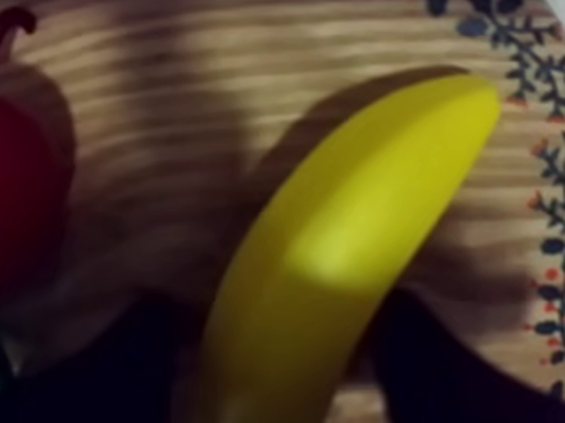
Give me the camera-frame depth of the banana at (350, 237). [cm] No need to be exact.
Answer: It's about 10 cm away.
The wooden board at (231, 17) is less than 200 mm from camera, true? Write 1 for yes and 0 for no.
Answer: 1
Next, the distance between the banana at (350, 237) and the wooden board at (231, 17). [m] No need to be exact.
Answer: They're about 0.06 m apart.
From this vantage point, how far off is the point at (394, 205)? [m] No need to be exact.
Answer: Close to 0.10 m.
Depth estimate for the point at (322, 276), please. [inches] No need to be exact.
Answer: It's about 4 in away.
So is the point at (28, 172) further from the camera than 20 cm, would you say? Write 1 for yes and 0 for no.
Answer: 0
